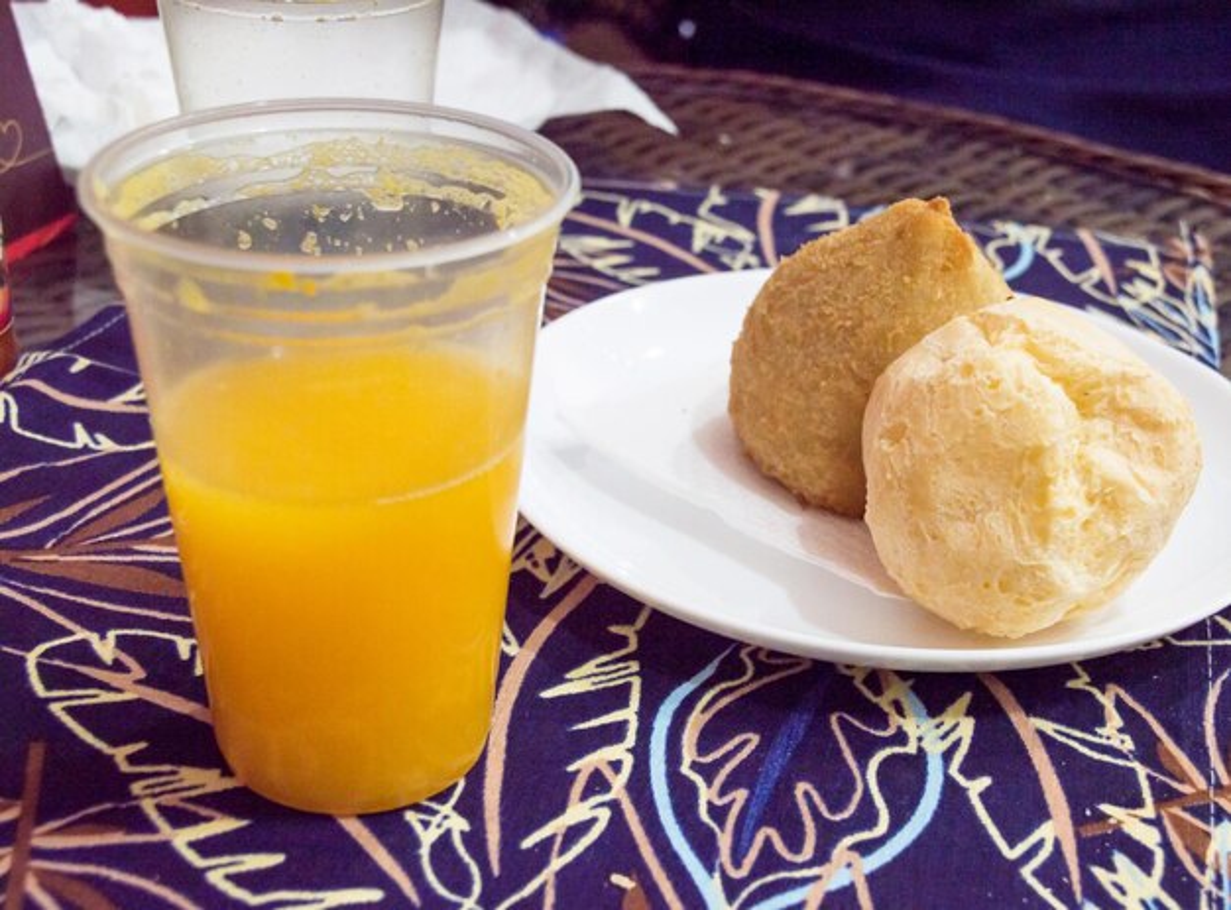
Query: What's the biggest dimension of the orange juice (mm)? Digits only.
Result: 78
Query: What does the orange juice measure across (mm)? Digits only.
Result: 56
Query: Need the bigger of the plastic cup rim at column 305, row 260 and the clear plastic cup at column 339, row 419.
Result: clear plastic cup
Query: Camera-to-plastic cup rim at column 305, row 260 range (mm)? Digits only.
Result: 300
